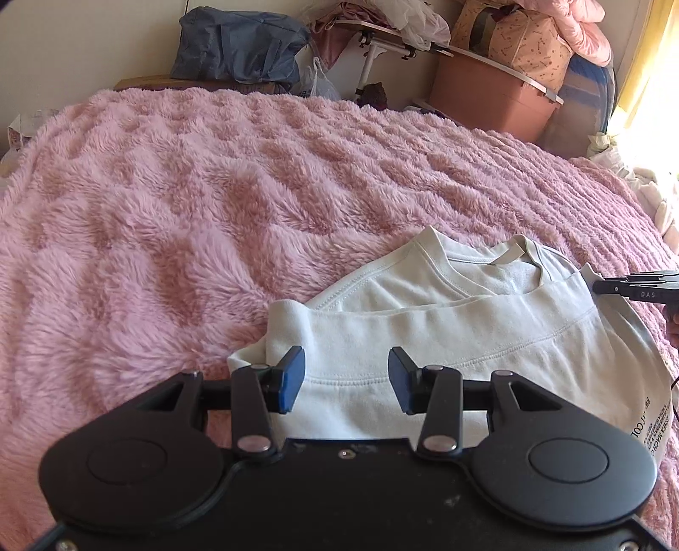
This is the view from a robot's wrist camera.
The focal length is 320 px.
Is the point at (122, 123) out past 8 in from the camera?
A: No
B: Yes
B
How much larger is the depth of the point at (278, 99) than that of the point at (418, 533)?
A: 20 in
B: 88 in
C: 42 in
A
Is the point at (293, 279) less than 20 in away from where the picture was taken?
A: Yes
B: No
A
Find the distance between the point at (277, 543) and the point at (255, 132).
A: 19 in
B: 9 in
A
